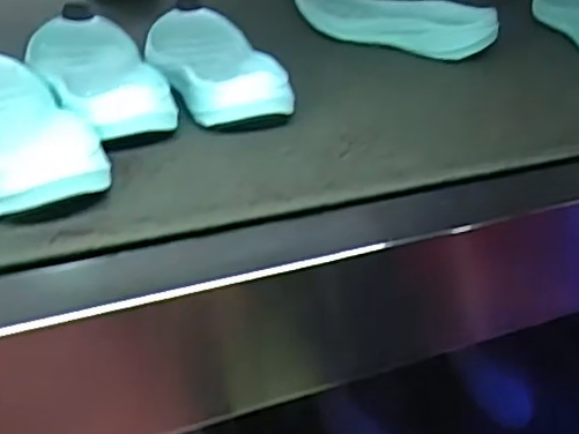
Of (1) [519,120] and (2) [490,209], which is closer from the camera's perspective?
(2) [490,209]

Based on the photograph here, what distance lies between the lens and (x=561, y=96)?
0.604m

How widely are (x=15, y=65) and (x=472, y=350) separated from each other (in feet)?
2.000

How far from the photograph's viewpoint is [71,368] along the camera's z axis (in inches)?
28.32

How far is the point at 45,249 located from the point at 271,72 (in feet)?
0.672

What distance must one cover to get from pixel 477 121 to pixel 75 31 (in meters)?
0.327

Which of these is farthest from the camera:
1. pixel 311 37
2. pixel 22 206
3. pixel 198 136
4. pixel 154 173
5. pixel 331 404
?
pixel 331 404

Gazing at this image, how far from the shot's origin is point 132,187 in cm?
44.4

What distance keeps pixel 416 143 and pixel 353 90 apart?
0.085 m

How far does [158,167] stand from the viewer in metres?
0.464

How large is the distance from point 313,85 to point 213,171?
155 mm

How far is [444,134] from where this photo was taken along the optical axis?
0.530 m

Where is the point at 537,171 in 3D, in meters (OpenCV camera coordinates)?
(0.167, -0.031, 0.485)

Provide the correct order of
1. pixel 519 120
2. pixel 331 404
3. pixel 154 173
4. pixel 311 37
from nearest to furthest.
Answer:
pixel 154 173 < pixel 519 120 < pixel 311 37 < pixel 331 404

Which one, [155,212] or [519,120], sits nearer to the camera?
[155,212]

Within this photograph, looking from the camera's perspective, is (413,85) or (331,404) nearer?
(413,85)

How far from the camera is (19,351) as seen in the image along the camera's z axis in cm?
70.4

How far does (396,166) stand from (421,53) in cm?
19.7

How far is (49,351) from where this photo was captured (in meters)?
0.713

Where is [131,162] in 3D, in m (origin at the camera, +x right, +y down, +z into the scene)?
(-0.099, -0.035, 0.472)

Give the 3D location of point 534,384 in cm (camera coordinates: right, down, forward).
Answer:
(29.7, 20.3, 88.5)

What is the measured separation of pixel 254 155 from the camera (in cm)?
48.2

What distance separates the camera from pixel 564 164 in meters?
0.494
